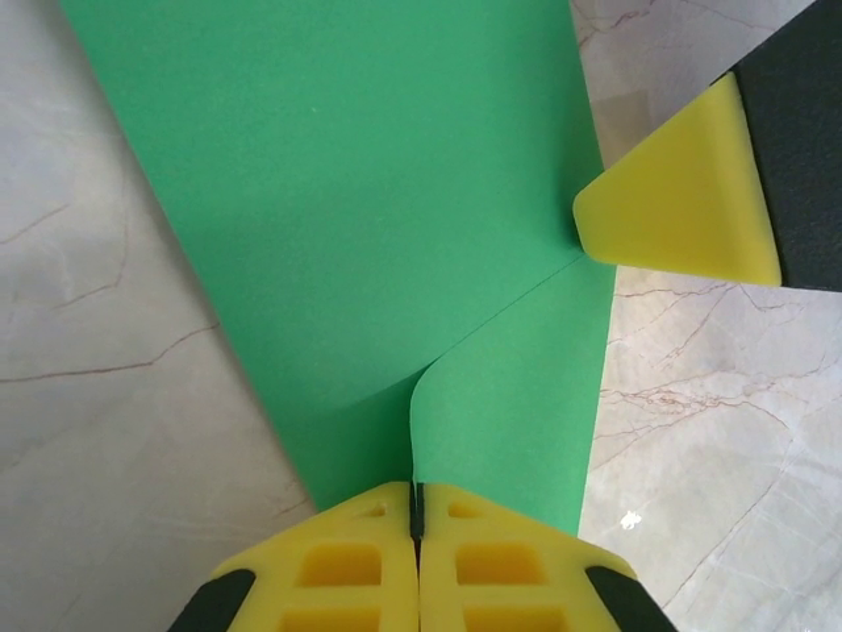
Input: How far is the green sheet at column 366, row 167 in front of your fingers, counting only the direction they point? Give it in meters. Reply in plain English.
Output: Only counting the approach direction, the green sheet at column 366, row 167 is forward of the fingertip plane by 0.026 m.
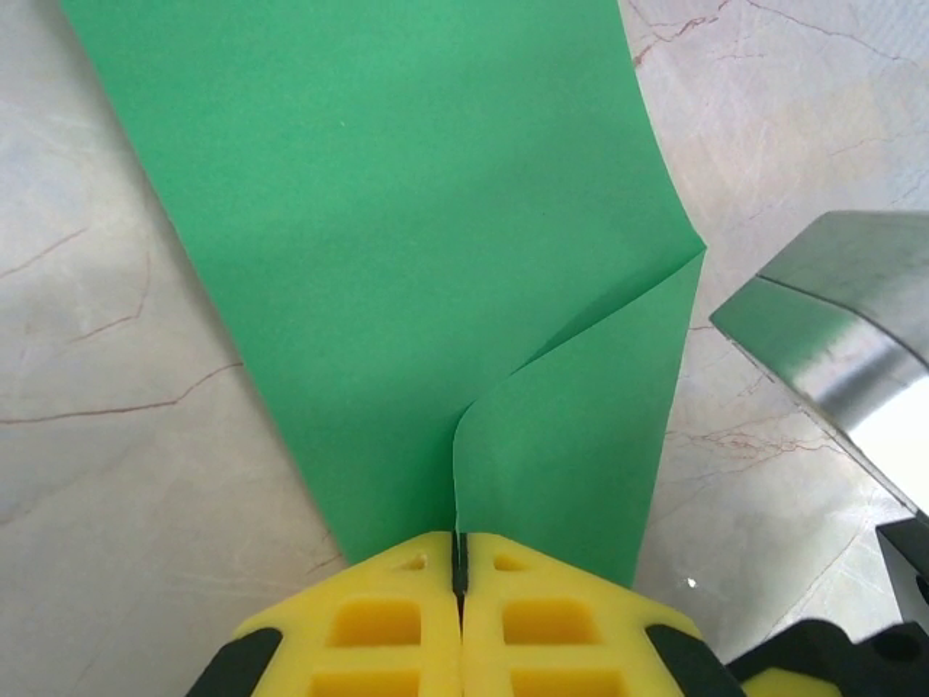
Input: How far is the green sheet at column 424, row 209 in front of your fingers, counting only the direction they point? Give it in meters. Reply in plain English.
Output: Only counting the approach direction, the green sheet at column 424, row 209 is forward of the fingertip plane by 0.027 m.
